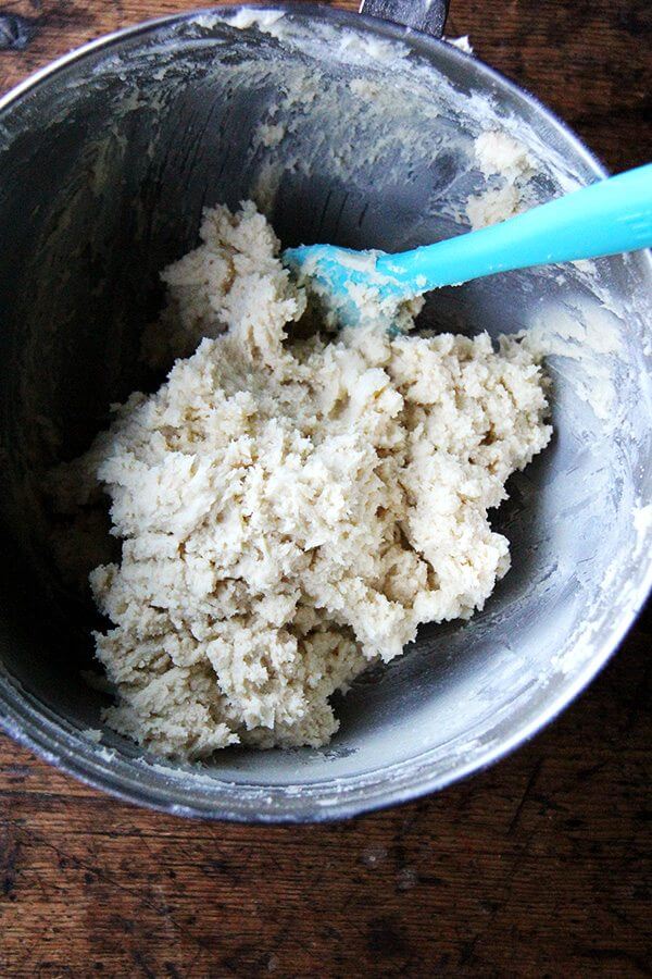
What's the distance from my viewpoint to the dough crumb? Maybe 16.6 inches.
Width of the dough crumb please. 5.9 inches, roughly.
